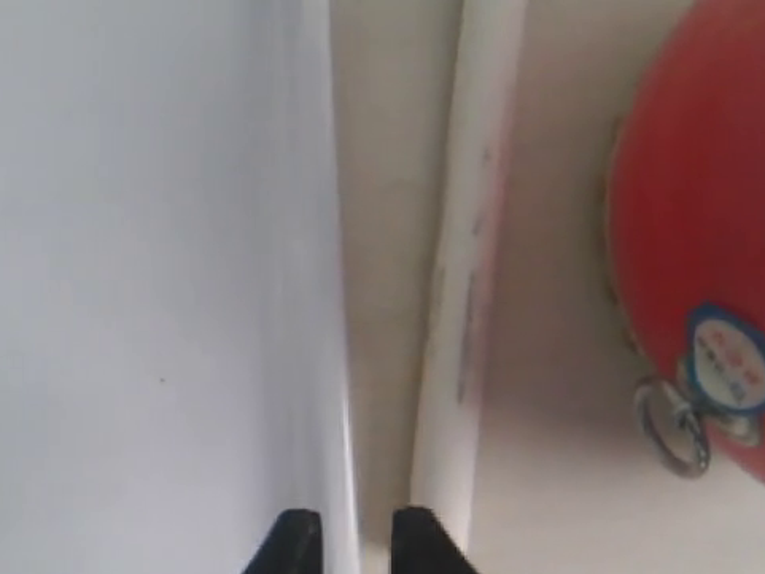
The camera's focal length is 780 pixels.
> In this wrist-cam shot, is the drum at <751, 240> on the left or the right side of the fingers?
right
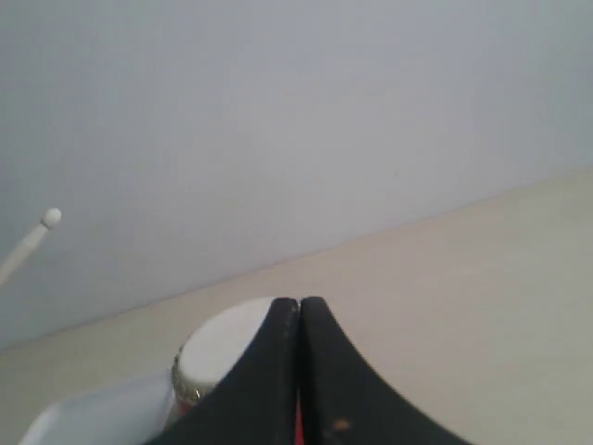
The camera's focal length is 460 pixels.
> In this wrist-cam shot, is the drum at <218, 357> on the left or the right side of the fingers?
left
